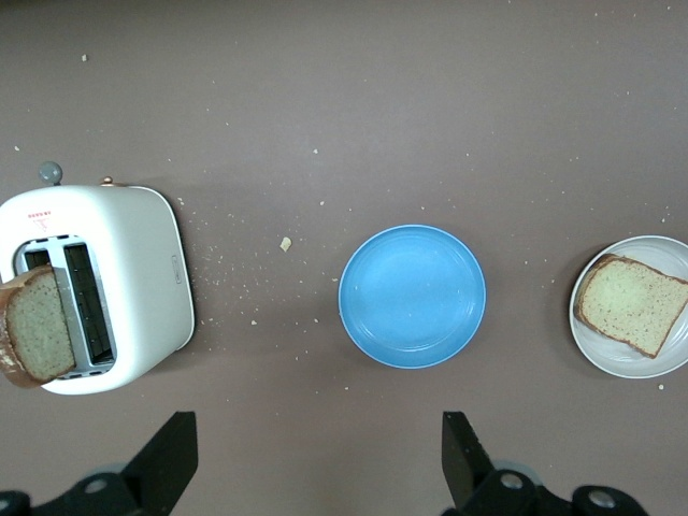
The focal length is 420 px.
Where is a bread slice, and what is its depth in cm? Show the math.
Location: (37, 354)
Edges: (16, 276), (42, 383)
Size in the image = √((42 − 16)² + (383 − 276)²) = 110 px
Physical size ≈ 10.4 cm
Depth = focal length × physical size ÷ size in the image = 420 × 10.4 ÷ 110 = 39.7 cm
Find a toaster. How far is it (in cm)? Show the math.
Location: (109, 239)
Edges: (64, 186), (137, 376)
Size in the image = √((137 − 64)² + (376 − 186)²) = 204 px
Physical size ≈ 21.1 cm
Depth = focal length × physical size ÷ size in the image = 420 × 21.1 ÷ 204 = 43.4 cm
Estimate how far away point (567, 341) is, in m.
0.591
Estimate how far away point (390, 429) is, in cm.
61.3
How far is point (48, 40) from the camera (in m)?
0.548
